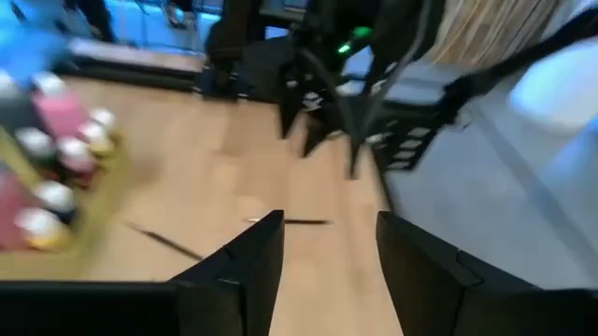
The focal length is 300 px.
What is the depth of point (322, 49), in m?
0.288
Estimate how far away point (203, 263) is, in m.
0.066
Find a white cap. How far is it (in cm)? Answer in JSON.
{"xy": [54, 194], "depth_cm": 36.6}
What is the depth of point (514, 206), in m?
2.002
